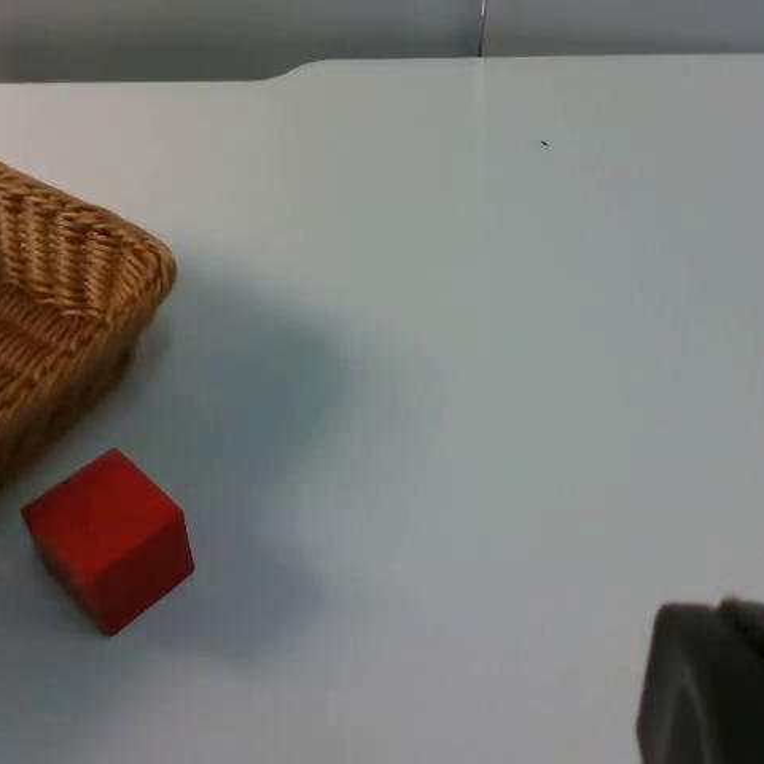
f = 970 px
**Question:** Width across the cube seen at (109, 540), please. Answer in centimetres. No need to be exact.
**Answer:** 6 cm.

